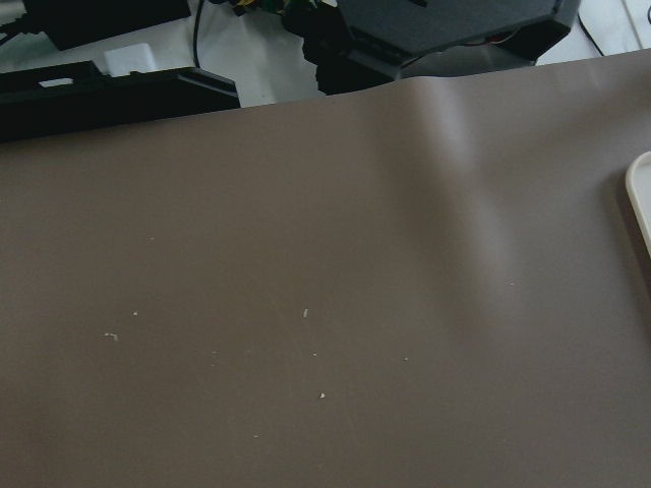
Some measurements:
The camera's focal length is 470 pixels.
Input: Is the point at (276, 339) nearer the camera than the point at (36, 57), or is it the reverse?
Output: The point at (276, 339)
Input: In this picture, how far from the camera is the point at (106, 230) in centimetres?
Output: 42.2 centimeters
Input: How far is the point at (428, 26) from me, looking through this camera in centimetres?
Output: 45.8 centimeters
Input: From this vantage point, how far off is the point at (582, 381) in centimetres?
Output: 42.1 centimeters
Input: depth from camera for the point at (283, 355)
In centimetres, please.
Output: 41.0 centimeters
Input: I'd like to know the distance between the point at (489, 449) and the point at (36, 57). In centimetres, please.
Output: 64.3 centimeters
